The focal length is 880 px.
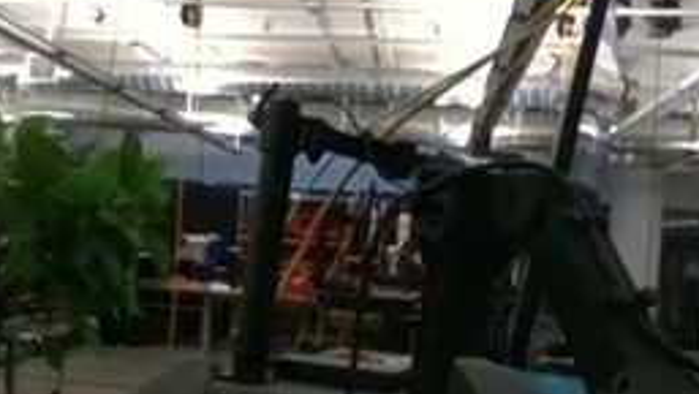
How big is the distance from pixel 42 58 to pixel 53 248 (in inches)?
211.05

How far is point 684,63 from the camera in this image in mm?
5365

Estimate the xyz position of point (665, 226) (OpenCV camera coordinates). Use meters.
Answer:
(1.873, 0.188, 5.499)

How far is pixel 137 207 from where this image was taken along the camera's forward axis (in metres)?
0.612

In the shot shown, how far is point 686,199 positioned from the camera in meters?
5.510

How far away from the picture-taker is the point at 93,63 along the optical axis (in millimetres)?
5558

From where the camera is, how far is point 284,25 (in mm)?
5571

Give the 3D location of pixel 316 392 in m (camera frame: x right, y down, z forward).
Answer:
(-0.045, 0.258, 1.151)

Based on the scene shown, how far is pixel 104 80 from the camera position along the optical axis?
5.536 m

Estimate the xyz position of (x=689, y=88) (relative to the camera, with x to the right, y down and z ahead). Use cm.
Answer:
(194.7, -62.1, 535.2)

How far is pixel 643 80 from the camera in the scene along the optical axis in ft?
17.892

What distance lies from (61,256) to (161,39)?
5198 mm

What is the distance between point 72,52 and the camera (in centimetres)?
548.6

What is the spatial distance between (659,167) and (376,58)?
6.032 ft

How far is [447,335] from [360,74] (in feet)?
16.975

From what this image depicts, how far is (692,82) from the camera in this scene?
5310mm
